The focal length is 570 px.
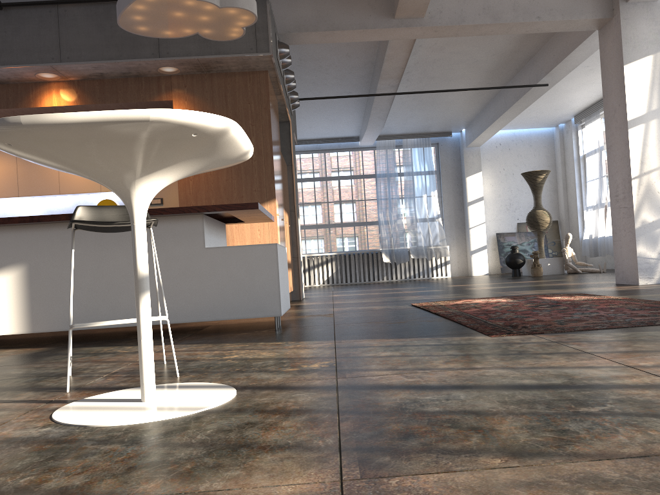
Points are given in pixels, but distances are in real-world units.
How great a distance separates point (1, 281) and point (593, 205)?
13.1 m

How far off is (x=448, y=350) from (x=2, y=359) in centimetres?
283

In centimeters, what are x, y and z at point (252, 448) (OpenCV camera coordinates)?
(-26, 48, 144)

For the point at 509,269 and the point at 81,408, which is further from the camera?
the point at 509,269

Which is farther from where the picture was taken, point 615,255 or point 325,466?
point 615,255

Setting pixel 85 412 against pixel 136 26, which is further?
pixel 136 26

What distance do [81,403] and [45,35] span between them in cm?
518

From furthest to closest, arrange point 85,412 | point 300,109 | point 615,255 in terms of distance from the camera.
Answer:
point 300,109 → point 615,255 → point 85,412

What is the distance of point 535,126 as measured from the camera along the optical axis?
615 inches

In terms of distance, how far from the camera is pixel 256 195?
6393 millimetres

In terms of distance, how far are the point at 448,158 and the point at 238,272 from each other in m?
12.5

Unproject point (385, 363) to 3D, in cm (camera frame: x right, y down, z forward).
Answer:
(14, 46, 255)

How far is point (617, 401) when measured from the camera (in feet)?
5.47

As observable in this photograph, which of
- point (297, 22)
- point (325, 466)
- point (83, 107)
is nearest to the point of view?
point (325, 466)

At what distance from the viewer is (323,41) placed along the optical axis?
732cm

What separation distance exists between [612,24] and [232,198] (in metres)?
5.22

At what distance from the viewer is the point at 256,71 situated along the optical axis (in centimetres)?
641

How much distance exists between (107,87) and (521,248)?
12017 millimetres

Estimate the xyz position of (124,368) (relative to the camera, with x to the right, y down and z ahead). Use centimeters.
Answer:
(-117, 55, 292)

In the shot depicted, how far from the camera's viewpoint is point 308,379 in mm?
2295

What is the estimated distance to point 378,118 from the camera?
1178cm

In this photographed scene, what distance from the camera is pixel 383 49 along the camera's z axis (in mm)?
8463

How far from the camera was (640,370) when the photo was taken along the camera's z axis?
2060mm
